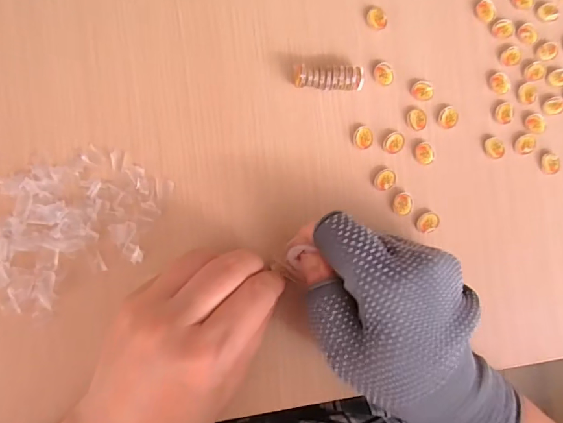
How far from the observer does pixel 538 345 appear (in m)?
0.278

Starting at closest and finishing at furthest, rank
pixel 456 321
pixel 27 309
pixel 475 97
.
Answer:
pixel 456 321 → pixel 27 309 → pixel 475 97

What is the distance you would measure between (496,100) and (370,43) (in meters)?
0.092

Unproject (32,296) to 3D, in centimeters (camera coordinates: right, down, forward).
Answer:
(-13.9, 4.8, 23.9)

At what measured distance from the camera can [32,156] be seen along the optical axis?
24.2cm

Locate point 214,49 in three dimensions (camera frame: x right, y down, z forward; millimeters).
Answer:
(-41, -98, 259)

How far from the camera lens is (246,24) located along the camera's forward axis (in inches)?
10.33

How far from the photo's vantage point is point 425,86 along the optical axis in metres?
0.274

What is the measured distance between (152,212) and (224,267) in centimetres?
6.9

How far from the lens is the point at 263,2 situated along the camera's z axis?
0.868ft

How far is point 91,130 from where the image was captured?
24.9 cm

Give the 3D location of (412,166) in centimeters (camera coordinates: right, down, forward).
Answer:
(8.4, -2.9, 27.4)

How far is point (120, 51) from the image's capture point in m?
0.253

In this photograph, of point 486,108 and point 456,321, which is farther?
point 486,108

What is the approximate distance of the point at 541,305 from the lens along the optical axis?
0.284 meters

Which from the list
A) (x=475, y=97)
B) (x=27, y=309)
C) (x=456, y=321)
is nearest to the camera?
(x=456, y=321)

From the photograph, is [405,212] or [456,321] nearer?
[456,321]

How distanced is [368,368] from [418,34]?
208 mm

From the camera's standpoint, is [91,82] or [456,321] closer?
[456,321]

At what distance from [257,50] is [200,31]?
36 mm

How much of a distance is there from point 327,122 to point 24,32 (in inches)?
7.26

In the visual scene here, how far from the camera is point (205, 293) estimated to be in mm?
199

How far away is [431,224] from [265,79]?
0.454ft
